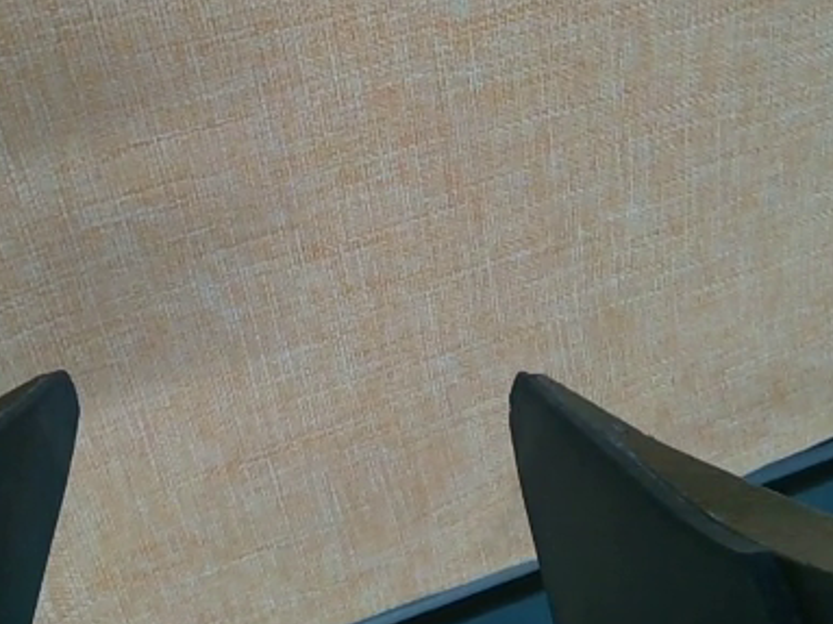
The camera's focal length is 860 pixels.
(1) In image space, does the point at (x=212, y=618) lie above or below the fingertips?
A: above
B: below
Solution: B: below
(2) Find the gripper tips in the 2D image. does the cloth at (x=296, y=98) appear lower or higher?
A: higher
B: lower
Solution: A: higher
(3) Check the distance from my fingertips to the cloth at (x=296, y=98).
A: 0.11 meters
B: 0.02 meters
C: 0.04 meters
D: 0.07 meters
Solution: A: 0.11 meters
